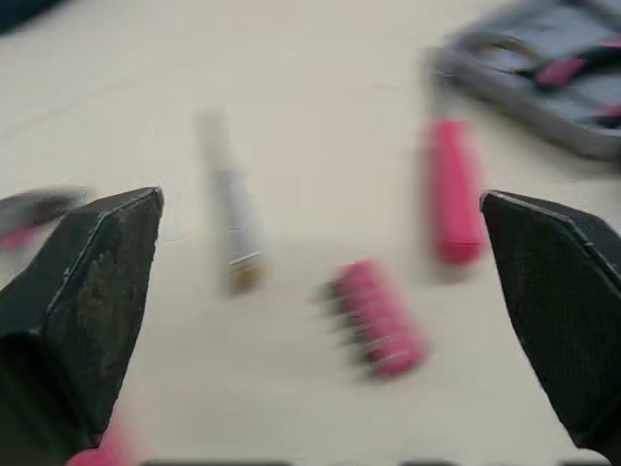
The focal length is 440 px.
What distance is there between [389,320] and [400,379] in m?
0.025

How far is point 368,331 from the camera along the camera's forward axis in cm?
18.0

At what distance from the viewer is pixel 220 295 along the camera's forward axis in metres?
0.192

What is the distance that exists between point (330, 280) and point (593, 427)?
5.47 inches

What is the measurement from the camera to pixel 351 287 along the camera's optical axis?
0.195m

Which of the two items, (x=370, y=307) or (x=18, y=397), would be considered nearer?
(x=18, y=397)

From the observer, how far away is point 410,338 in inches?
6.82

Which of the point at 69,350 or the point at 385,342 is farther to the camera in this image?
the point at 385,342

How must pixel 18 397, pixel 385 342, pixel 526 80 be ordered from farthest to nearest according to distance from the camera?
1. pixel 526 80
2. pixel 385 342
3. pixel 18 397

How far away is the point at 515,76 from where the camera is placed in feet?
0.872

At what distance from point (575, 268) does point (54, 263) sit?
78mm

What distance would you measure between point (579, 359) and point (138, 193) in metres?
0.085

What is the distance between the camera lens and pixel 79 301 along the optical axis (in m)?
0.061

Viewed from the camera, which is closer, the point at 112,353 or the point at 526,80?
the point at 112,353

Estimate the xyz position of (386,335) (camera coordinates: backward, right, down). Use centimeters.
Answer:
(-17.8, 3.0, 4.1)

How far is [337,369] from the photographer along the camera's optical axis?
0.563 ft

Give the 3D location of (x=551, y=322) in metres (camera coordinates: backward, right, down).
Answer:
(-0.074, 0.041, 0.015)

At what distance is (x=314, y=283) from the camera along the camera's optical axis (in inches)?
7.83

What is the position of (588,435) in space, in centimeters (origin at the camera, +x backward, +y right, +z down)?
(-6.6, 4.2, 3.1)

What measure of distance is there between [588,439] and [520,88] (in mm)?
239

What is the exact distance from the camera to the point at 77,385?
0.198 ft

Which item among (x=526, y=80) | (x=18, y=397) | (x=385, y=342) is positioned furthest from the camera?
(x=526, y=80)
